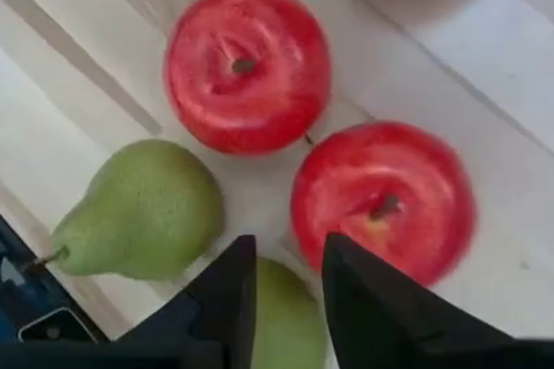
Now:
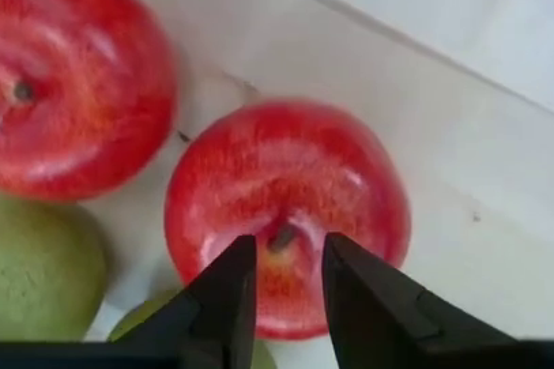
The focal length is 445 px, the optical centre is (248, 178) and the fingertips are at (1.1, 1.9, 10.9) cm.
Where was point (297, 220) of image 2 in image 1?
[396, 202]
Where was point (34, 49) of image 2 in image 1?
[257, 43]
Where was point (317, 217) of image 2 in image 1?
[408, 206]
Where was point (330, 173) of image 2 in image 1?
[425, 178]
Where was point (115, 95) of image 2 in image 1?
[296, 86]
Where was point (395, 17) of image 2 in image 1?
[500, 95]
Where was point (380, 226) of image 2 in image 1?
[452, 225]
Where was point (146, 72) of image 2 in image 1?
[318, 78]
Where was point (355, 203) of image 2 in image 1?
[437, 204]
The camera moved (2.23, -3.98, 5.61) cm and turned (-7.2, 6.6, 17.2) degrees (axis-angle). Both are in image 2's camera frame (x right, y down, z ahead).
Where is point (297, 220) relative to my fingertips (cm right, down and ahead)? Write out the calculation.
In image 1: (396, 202)
Lens distortion: small
Corrected for the turn = (396, 202) rotated by (7.2, -6.6, -17.2) degrees = (335, 111)
Disparity in y = 111 - 220 = -109 px
Pixels from centre = 111 - 178 = -67 px
Depth = (focal length * move down - pixels from centre * move ahead) / disparity = (445 * (-3.98) - (-67) * 5.61) / (-109) = (-1771.1 - (-375.87)) / (-109) = -1395.23 / (-109) = 12.8 cm
Right of the camera = (x - centre x) * depth / focal length = (297 - 248) * 12.8 / 445 = 1.4 cm
Down from the camera = (y - centre y) * depth / focal length = (220 - 178) * 12.8 / 445 = 1.2 cm
Offset = (right, down, depth) - fingertips = (1.4, 1.2, 12.8) - (1.1, 1.9, 10.9) = (0.3, -0.7, 1.9) cm
Would the fingertips close on that exact spot? no
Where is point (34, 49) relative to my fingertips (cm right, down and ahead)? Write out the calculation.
In image 1: (257, 43)
Lens distortion: small
Corrected for the turn = (257, 43) rotated by (7.2, -6.6, -17.2) degrees = (154, -10)
Disparity in x = 154 - 34 = 120 px
Pixels from centre = 154 - 248 = -94 px
Depth = (focal length * move right - pixels from centre * move ahead) / disparity = (445 * 2.23 - (-94) * 5.61) / 120 = (992.35 - (-527.34)) / 120 = 1519.69 / 120 = 12.7 cm
Right of the camera = (x - centre x) * depth / focal length = (34 - 248) * 12.7 / 445 = -6.1 cm
Down from the camera = (y - centre y) * depth / focal length = (49 - 178) * 12.7 / 445 = -3.7 cm
Offset = (right, down, depth) - fingertips = (-6.1, -3.7, 12.7) - (1.1, 1.9, 10.9) = (-7.2, -5.6, 1.8) cm
Would the fingertips close on that exact spot? no
